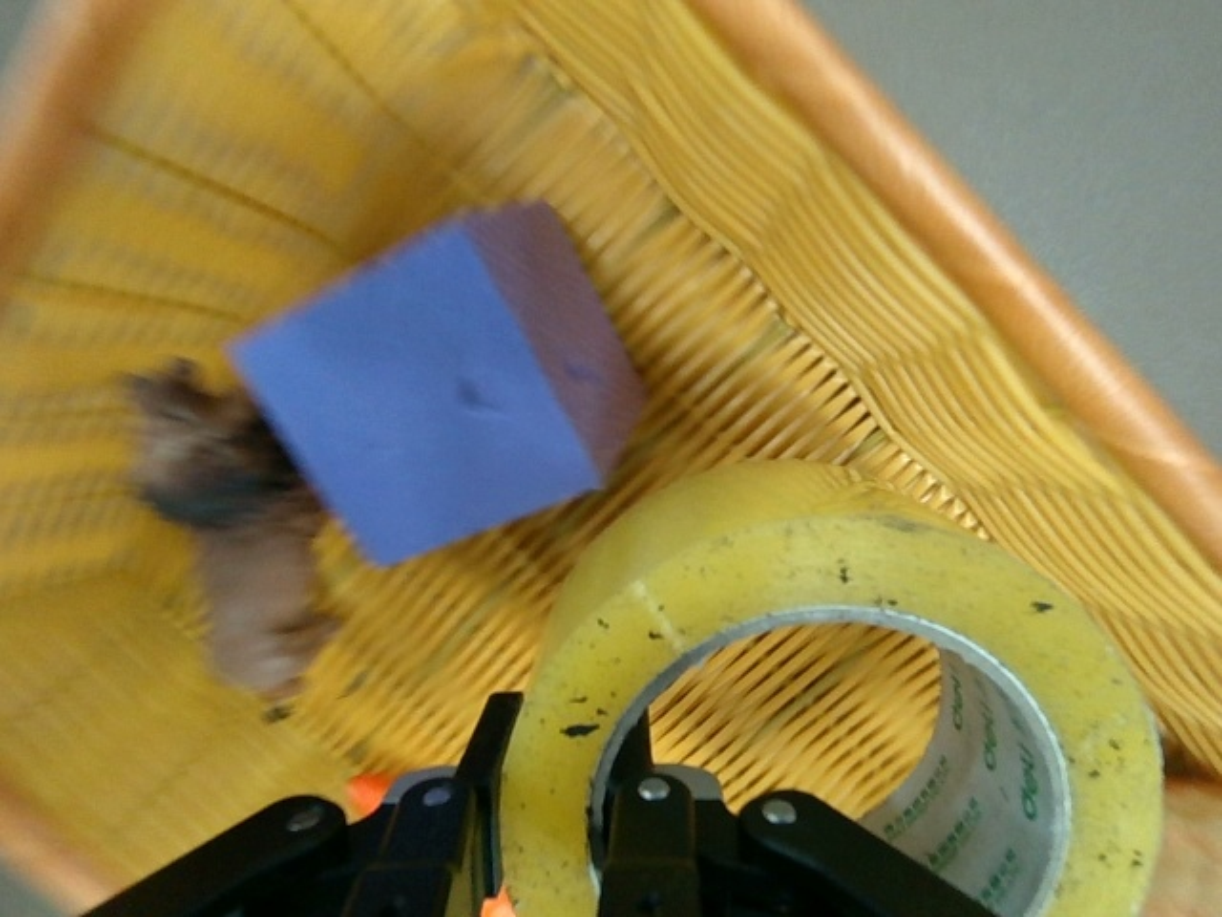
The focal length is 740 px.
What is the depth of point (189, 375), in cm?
16.3
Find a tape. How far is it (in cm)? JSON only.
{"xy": [1028, 803], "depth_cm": 12.5}
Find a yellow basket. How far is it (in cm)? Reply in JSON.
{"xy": [821, 304], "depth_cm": 17.3}
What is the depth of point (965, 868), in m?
0.14
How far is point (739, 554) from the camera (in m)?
0.11
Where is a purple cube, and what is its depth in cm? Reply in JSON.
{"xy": [451, 392], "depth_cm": 14.9}
